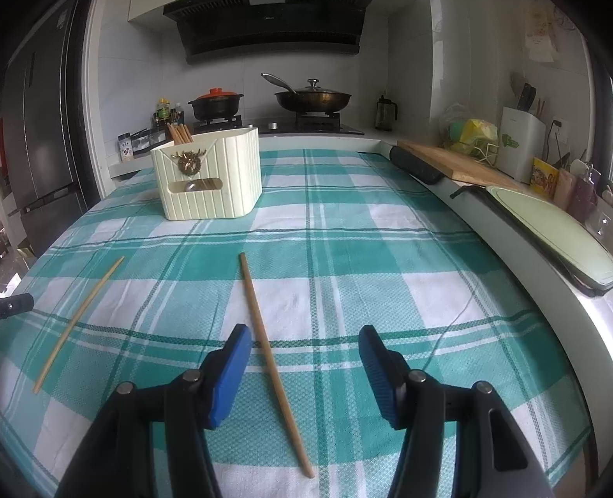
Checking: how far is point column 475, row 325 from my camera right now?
Estimated at 18.2 cm.
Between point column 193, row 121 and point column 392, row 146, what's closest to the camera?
I'd say point column 392, row 146.
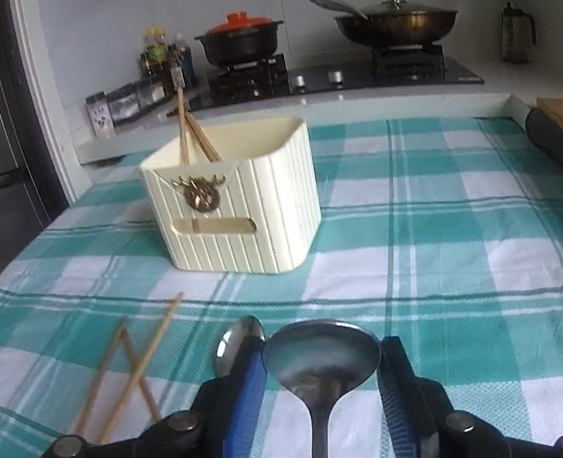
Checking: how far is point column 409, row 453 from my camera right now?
Estimated at 7.0 cm.
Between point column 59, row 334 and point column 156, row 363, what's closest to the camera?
I'd say point column 156, row 363.
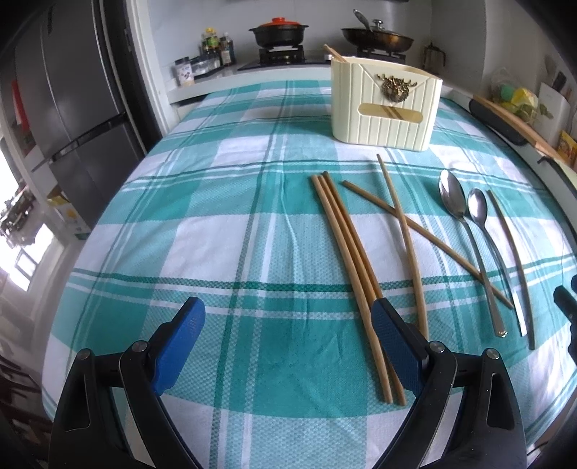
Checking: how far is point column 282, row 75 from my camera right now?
Estimated at 56.4 cm.
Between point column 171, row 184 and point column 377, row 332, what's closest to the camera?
I'd say point column 377, row 332.
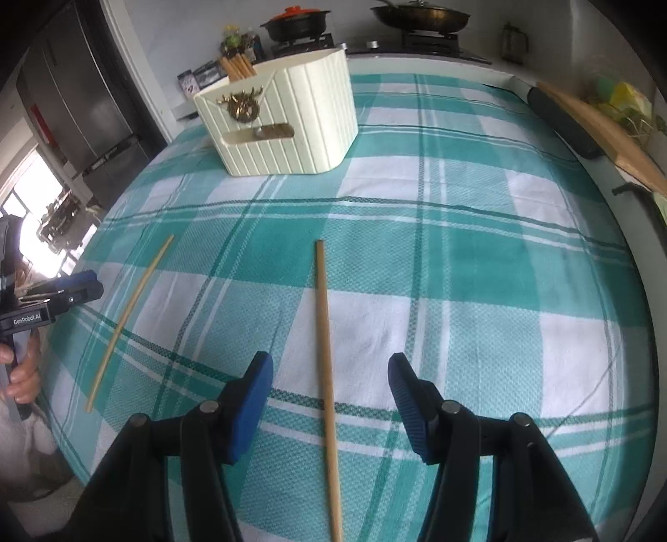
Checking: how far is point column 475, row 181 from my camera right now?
Estimated at 21.6 cm.
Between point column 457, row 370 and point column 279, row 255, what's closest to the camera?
I'd say point column 457, row 370.
